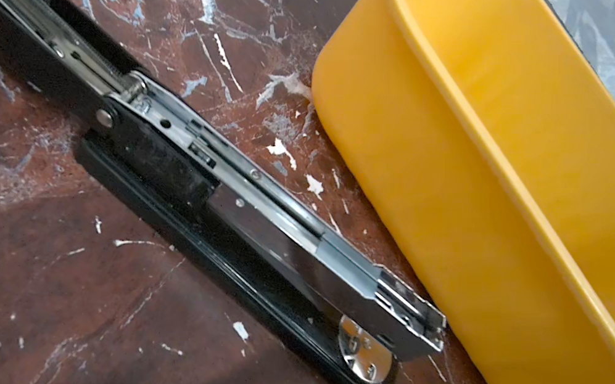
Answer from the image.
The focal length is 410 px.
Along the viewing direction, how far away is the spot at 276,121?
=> 213 mm
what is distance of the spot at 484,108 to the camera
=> 324 mm
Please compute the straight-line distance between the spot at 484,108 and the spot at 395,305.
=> 207 mm
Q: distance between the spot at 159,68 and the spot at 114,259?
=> 87 mm
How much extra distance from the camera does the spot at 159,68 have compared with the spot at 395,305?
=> 24 mm
